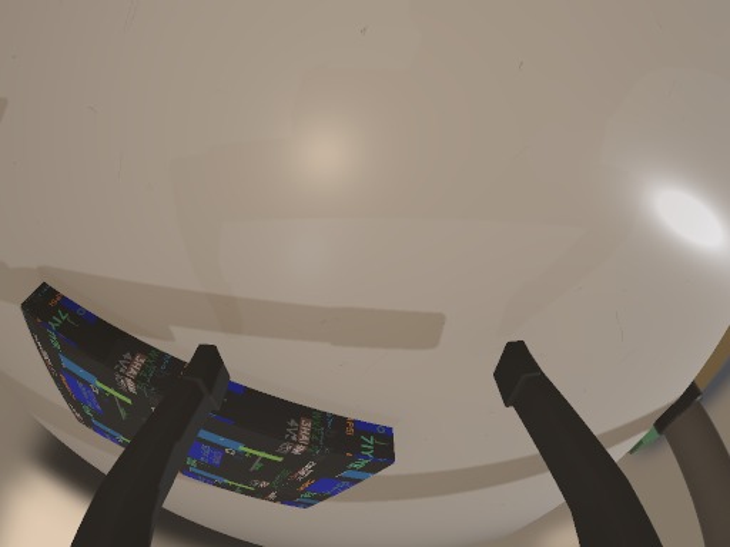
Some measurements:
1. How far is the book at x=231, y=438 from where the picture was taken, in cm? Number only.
12.9
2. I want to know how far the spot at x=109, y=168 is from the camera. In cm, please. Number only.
7.6
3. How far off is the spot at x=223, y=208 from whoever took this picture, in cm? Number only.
8.7
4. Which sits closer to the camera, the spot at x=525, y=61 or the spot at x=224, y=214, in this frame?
spot at x=525, y=61
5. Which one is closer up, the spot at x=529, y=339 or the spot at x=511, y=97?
spot at x=511, y=97
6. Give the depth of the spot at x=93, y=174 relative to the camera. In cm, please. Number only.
7.6
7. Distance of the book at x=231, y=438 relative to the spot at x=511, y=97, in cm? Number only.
18.5
